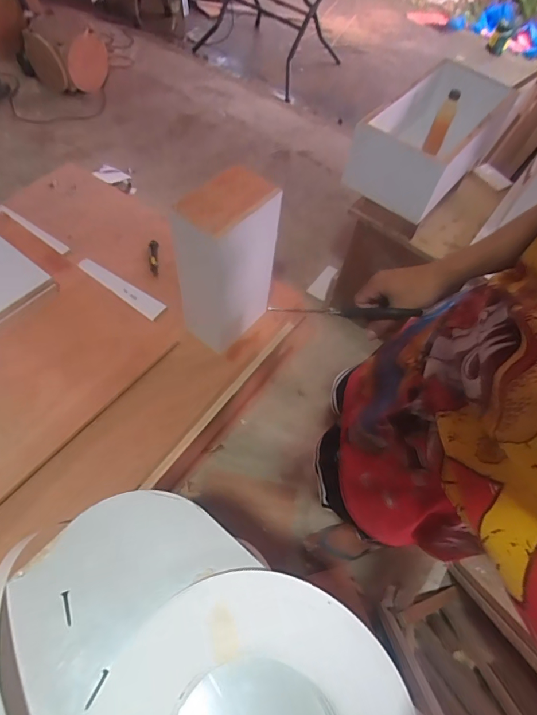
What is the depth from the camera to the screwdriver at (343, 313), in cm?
61.5
